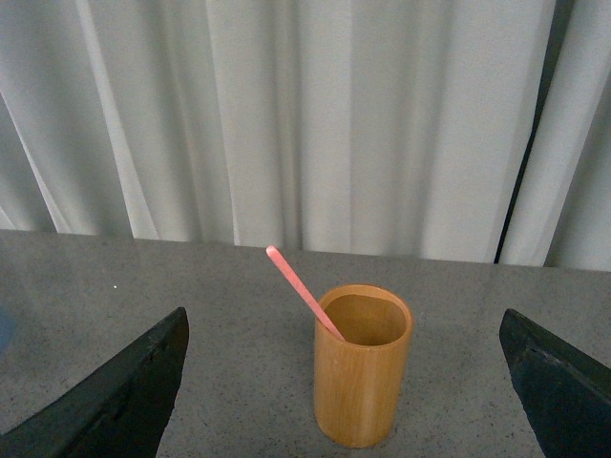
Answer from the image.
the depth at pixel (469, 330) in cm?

~47.9 cm

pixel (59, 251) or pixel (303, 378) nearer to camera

Pixel (303, 378)

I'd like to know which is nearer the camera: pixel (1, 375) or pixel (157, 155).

Pixel (1, 375)

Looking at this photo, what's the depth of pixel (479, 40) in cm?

~45.0 cm

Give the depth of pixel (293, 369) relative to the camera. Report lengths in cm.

~42.7 cm

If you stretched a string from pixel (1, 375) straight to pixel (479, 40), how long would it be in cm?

~68.1 cm

